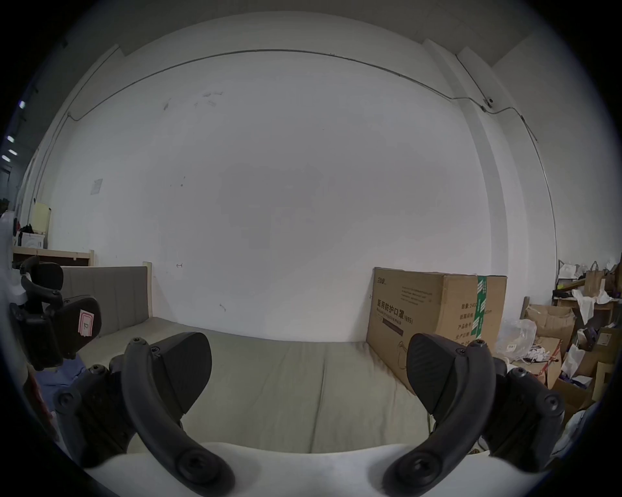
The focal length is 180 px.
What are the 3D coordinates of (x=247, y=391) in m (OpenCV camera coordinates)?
(-0.232, 0.515, 0.509)

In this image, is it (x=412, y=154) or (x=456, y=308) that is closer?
(x=456, y=308)

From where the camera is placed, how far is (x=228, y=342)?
870mm

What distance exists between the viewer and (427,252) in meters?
1.146

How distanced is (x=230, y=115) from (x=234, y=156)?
0.427 meters

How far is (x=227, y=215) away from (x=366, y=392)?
3.814ft

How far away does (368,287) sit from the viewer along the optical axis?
109.7cm

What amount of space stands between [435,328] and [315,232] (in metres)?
0.803

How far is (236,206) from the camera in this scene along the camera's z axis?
1.052 metres

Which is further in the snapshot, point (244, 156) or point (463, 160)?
point (463, 160)

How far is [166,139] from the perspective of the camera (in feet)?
3.367

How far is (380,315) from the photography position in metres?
0.961

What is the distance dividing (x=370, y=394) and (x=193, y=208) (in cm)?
138.1

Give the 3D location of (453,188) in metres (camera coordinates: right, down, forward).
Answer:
(1.196, -0.508, 1.194)

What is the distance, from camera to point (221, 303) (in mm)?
1010

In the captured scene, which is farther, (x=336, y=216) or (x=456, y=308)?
(x=336, y=216)

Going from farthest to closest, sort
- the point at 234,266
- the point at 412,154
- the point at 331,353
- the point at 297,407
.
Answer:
the point at 412,154 → the point at 234,266 → the point at 331,353 → the point at 297,407

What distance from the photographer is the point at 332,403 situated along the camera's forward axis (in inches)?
19.39

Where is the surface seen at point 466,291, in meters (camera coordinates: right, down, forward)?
(0.596, 0.164, 0.527)

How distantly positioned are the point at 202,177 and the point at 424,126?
188.6cm

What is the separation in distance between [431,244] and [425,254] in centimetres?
9.0

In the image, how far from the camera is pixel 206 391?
44.9cm

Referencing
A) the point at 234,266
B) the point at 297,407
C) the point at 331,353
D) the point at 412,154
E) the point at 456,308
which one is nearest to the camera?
the point at 297,407
